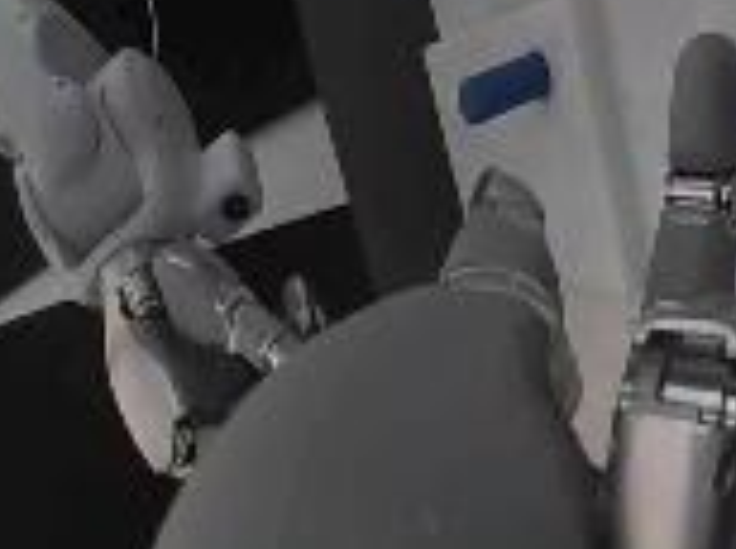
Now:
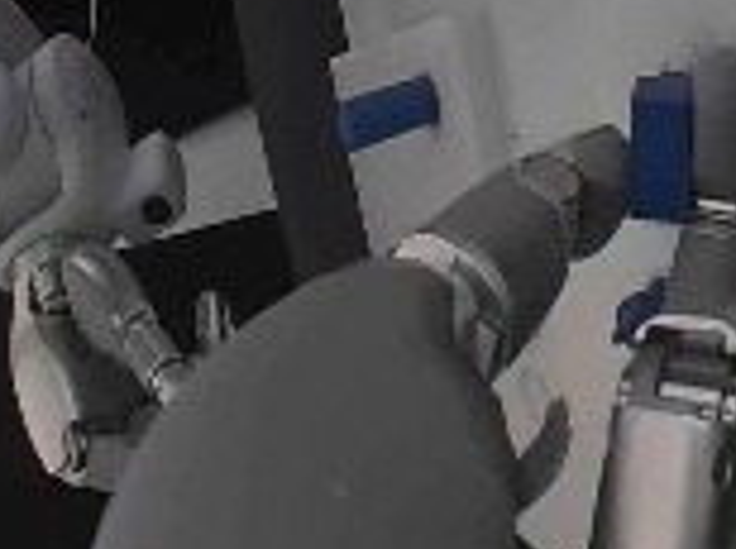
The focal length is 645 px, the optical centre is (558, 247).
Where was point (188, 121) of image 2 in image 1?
[255, 122]
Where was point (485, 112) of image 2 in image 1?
[597, 81]
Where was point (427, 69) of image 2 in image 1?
[538, 45]
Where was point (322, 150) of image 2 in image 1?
[413, 135]
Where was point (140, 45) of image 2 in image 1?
[196, 59]
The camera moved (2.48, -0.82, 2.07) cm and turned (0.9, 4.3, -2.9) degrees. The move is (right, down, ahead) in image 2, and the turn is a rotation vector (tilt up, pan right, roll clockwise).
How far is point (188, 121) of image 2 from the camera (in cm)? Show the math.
Match in image 1: (255, 122)
Lens distortion: too large to triangulate
Estimated depth ≈ 132.2 cm
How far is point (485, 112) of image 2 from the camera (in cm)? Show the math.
Match in image 1: (597, 81)
Lens distortion: too large to triangulate
Estimated depth ≈ 21.3 cm
